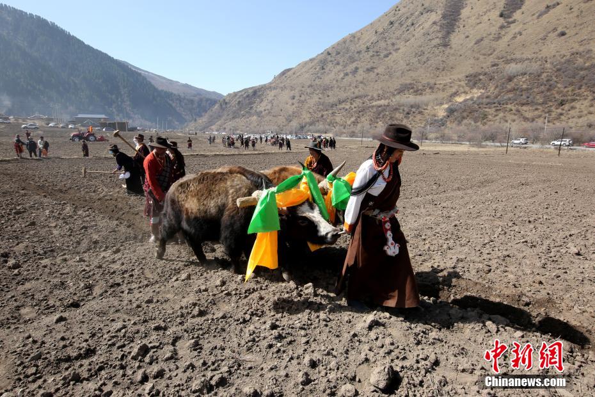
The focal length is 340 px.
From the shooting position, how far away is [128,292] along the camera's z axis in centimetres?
436

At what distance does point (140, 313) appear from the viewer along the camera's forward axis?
12.5 feet

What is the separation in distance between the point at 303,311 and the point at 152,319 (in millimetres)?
1634

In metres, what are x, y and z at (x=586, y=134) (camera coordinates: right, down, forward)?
(29.02, -6.46, 34.50)

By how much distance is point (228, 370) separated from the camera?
2.86 m

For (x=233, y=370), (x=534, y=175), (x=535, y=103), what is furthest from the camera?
(x=535, y=103)

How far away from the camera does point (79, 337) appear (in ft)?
11.0

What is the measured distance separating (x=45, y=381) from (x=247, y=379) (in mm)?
1650

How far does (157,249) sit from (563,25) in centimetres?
8478

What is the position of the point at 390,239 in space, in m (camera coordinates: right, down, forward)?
(0.95, 0.41, 3.51)

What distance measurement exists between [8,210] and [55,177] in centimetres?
593

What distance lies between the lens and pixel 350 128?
70188mm

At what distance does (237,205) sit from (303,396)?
265cm

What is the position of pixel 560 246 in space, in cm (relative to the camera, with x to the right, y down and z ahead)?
(446, 82, 583)

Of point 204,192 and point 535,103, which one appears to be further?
point 535,103

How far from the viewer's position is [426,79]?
75375 millimetres

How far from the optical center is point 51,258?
544cm

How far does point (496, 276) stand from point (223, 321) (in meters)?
3.68

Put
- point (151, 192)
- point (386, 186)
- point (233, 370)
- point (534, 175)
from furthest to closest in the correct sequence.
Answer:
point (534, 175) > point (151, 192) > point (386, 186) > point (233, 370)

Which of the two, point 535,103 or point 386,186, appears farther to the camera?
point 535,103

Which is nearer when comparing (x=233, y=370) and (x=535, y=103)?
(x=233, y=370)

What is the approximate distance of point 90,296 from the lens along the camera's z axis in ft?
14.0

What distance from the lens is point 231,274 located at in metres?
4.88
